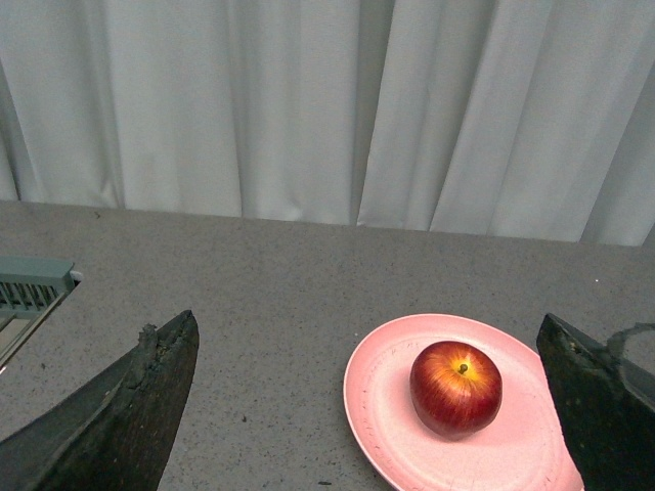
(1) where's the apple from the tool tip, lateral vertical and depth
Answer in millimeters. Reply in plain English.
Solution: Measured from the fingertips in the gripper frame, the apple lies 101 millimeters right, 204 millimeters down and 168 millimeters forward.
